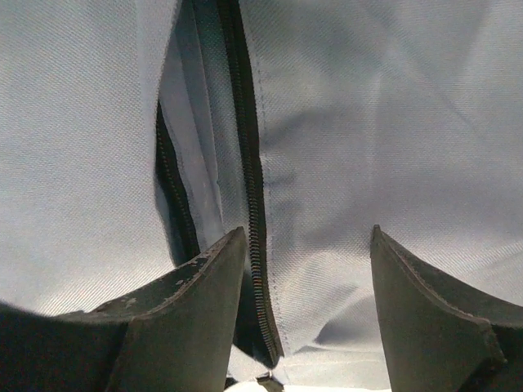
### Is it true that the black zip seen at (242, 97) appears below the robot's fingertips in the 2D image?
no

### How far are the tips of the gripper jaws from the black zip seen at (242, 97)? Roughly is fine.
around 0.06m

